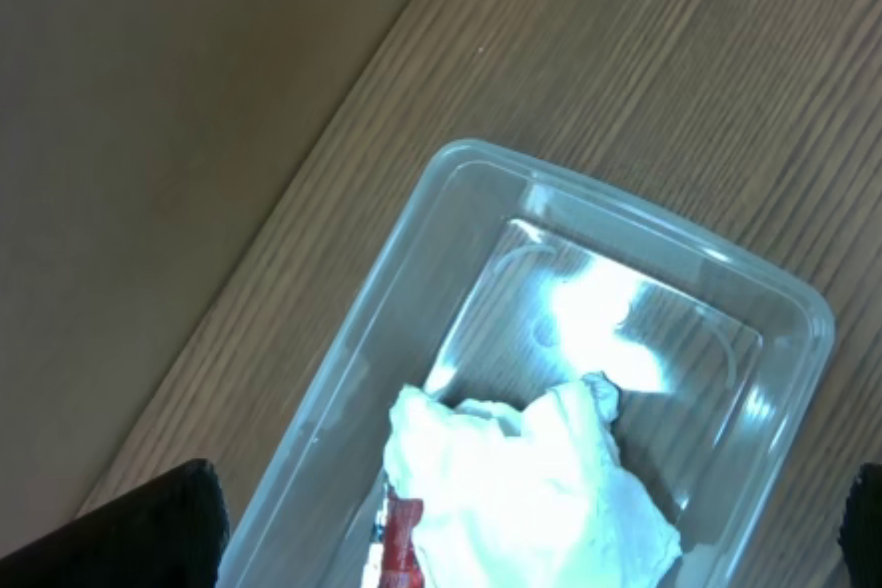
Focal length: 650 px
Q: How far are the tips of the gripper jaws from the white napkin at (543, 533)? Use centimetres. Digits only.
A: 24.0
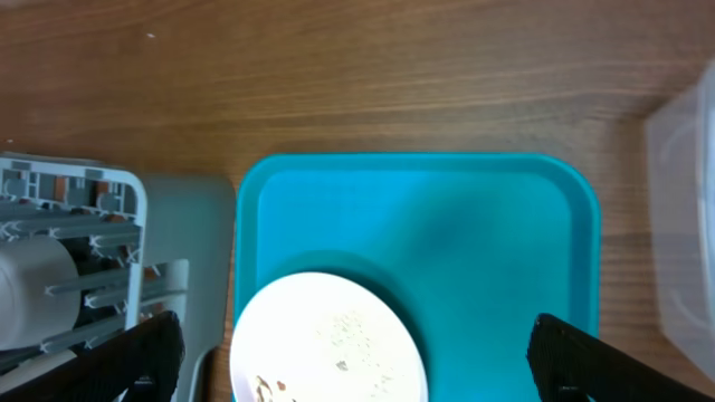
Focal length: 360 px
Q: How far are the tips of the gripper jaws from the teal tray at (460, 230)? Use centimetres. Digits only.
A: 22.4
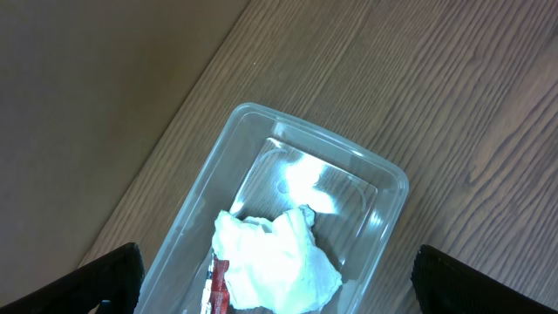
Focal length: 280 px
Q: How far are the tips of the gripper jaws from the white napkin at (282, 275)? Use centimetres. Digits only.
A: 24.0
